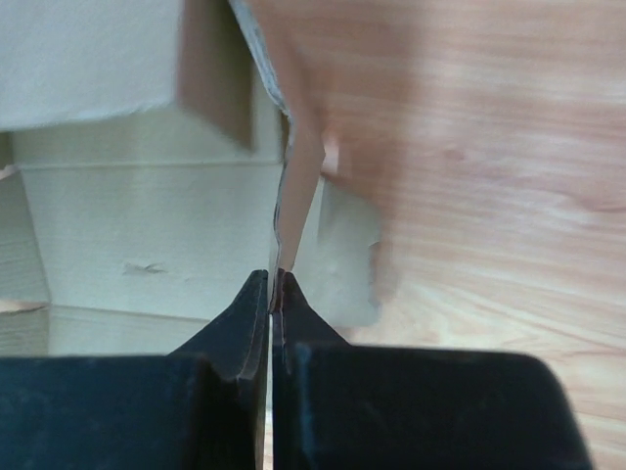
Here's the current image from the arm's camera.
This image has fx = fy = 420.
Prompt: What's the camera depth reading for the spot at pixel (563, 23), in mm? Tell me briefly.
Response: About 164 mm from the camera.

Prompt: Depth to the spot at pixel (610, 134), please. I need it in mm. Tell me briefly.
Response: Estimated at 173 mm.

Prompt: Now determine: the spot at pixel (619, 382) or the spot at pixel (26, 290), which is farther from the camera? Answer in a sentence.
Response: The spot at pixel (26, 290) is the farther one.

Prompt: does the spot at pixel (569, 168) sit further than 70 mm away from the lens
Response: Yes.

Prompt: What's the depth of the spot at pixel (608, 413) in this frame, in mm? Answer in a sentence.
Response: It's roughly 207 mm from the lens.

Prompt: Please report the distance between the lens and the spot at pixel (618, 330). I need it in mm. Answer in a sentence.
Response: I'd estimate 195 mm.

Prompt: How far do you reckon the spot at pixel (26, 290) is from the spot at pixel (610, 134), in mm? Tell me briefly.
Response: Somewhere around 321 mm.

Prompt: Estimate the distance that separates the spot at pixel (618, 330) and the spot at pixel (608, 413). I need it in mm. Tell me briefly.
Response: Roughly 43 mm.

